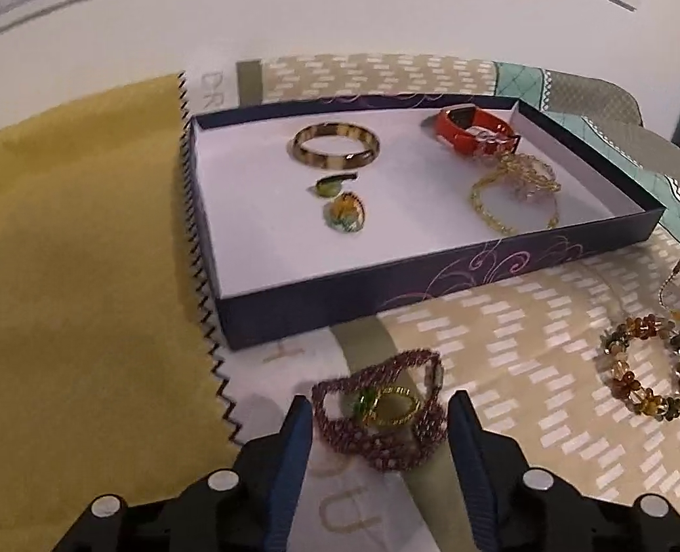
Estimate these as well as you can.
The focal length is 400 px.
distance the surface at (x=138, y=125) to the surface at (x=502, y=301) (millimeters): 317
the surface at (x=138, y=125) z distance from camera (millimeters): 302
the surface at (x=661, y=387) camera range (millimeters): 148
